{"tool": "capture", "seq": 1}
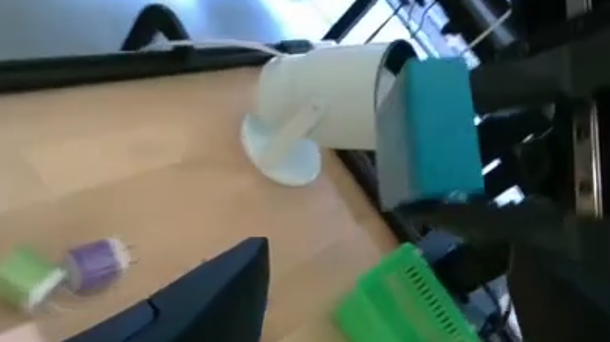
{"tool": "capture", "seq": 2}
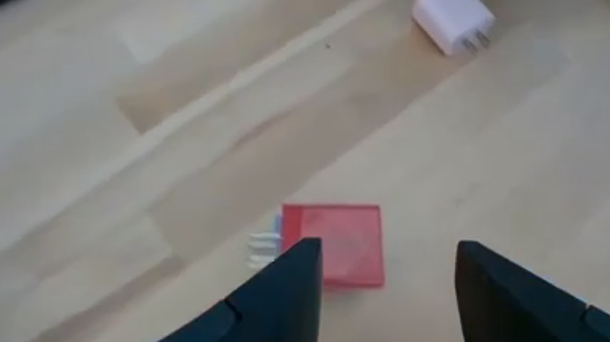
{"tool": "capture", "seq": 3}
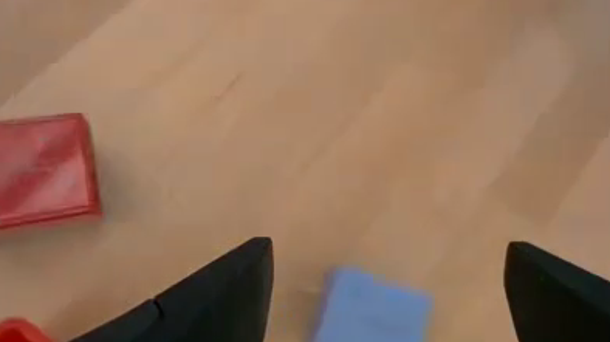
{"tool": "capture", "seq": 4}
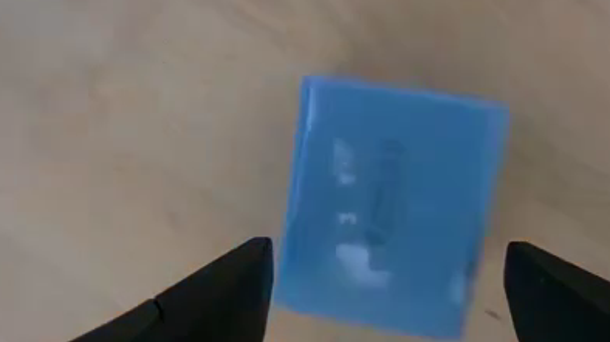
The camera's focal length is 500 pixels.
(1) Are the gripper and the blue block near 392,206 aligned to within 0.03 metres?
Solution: yes
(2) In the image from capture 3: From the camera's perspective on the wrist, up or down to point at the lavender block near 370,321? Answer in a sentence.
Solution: Camera frame says down.
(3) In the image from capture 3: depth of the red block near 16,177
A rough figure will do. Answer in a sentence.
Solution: The depth is 0.20 metres.
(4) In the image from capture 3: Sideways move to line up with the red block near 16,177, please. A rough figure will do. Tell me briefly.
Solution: About 0.14 metres to the left, I think.
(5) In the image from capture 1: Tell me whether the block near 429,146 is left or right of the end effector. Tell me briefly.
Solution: My answer: right.
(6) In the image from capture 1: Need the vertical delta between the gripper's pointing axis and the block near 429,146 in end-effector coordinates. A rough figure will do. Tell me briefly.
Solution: 0.02 metres up in the wrist view.
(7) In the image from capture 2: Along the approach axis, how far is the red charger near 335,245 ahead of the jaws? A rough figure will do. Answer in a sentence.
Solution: I'd say 0.14 metres.
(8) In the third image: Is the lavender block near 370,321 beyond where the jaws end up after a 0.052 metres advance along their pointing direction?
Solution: yes
